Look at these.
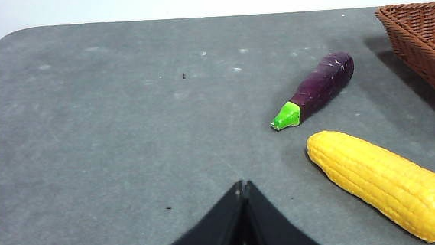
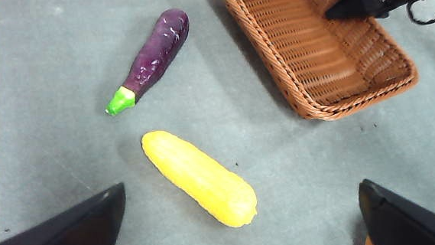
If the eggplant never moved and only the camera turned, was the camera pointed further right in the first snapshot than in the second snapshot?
no
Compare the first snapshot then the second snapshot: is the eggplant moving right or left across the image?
left
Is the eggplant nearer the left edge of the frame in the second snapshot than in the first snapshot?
yes
